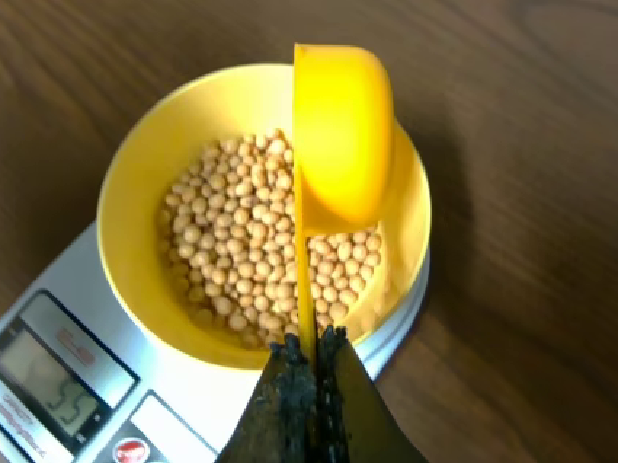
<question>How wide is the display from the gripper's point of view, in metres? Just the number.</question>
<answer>0.018</answer>
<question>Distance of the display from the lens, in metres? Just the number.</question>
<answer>0.212</answer>
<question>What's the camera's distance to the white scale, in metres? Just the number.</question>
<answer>0.204</answer>
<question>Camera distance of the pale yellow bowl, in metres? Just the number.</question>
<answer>0.199</answer>
